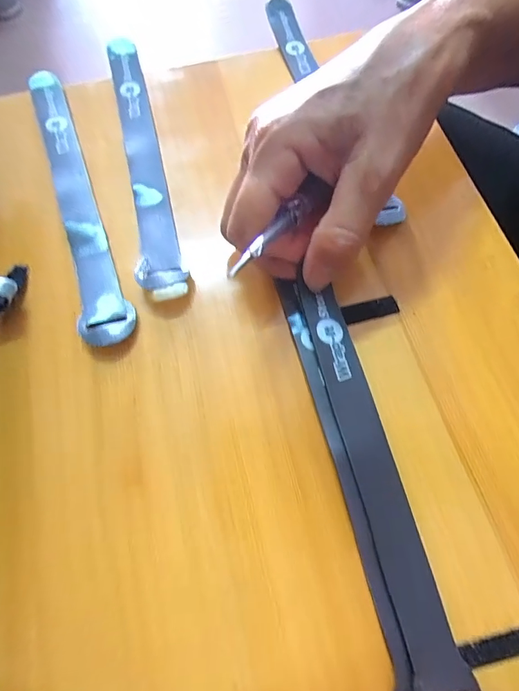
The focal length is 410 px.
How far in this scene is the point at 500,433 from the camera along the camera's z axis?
0.186 m

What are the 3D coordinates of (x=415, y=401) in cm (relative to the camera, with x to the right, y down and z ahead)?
(6.9, 2.5, 17.9)

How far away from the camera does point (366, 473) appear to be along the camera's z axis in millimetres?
174

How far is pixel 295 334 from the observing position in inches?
7.93

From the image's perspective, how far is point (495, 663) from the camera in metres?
0.152

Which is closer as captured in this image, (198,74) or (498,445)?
(498,445)

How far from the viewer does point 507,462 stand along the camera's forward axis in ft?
0.593

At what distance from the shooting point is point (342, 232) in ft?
0.562

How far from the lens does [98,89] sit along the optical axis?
10.49 inches

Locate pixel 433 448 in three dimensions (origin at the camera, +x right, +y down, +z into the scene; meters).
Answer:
(0.075, 0.045, 0.176)

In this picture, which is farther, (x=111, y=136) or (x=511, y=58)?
(x=111, y=136)

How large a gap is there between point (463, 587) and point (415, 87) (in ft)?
0.651

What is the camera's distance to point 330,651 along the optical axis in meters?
0.157

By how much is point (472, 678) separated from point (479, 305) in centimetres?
15.7

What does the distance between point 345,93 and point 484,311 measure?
12.3 centimetres

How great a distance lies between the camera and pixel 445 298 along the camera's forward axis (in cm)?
20.8

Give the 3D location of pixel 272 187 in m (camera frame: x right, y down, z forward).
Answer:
(0.005, -0.066, 0.169)

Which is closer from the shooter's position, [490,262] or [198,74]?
[490,262]

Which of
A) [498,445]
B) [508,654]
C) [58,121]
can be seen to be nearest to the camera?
[508,654]

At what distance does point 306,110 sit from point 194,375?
4.88 inches

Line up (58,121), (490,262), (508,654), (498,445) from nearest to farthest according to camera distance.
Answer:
(508,654) < (498,445) < (490,262) < (58,121)

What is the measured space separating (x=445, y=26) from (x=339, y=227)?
0.086 m

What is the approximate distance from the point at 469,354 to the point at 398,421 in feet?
0.182
